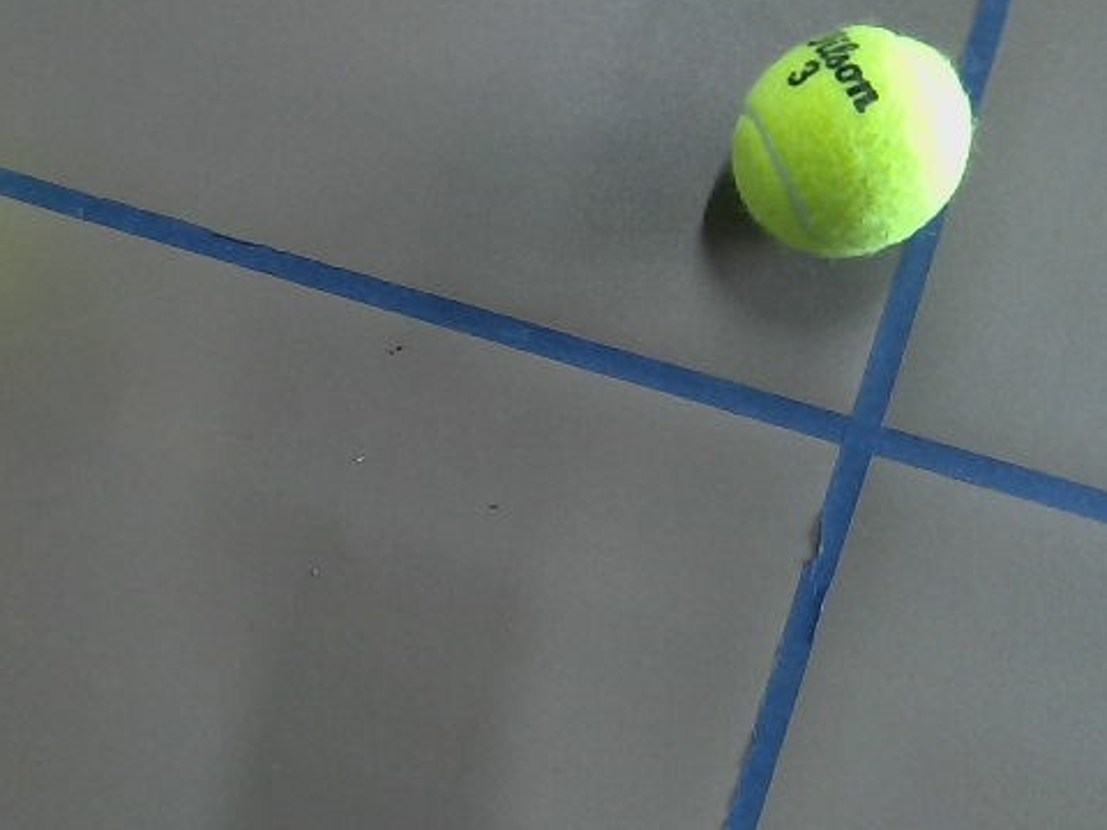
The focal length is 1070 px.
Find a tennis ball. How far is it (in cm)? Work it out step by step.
Pixel: (852, 139)
Edges: (815, 251), (889, 30)
Apparent size = √((889 - 815)² + (251 - 30)²) = 233 px
True size ≈ 6.6 cm
Distance from the camera = focal length × true size / apparent size = 1070 × 6.6 / 233 = 30.3 cm
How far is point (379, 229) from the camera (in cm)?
38.3
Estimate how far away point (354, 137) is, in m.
0.386
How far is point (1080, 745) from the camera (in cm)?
34.4
